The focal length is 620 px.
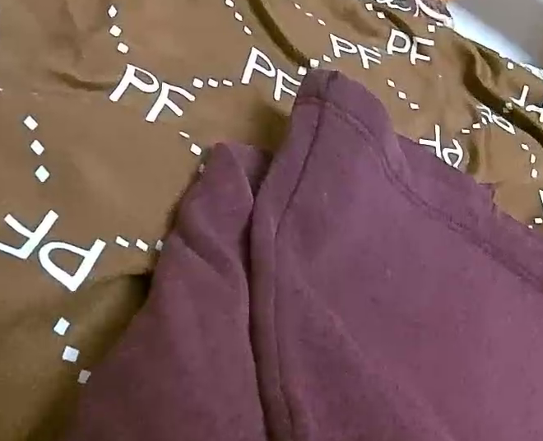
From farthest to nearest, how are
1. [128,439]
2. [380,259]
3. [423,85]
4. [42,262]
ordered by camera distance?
[423,85]
[380,259]
[42,262]
[128,439]

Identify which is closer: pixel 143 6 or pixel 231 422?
pixel 231 422

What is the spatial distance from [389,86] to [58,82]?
0.179 metres

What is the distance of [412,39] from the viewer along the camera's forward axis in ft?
1.255

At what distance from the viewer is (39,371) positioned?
0.144m

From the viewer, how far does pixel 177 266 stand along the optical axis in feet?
0.602

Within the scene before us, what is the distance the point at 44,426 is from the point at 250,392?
0.176 ft

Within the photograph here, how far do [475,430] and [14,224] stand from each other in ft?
0.581

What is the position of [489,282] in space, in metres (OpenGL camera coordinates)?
(0.102, -0.025, -0.274)

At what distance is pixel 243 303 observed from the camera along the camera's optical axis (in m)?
0.183

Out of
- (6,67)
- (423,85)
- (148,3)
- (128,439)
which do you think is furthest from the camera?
(423,85)

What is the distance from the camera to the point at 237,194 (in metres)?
0.219

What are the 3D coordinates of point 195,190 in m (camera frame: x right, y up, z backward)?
(-0.027, 0.011, -0.217)

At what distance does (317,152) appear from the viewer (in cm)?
22.9

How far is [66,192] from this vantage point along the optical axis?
0.181m

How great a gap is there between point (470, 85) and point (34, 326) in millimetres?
323

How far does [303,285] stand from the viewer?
200mm

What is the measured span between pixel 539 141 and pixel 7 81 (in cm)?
31.4

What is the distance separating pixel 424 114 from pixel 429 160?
1.89 inches

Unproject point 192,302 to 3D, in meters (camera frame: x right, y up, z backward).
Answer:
(-0.022, -0.023, -0.171)

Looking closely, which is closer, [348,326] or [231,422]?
[231,422]

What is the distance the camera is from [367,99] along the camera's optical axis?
242 mm

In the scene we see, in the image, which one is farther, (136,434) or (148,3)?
(148,3)
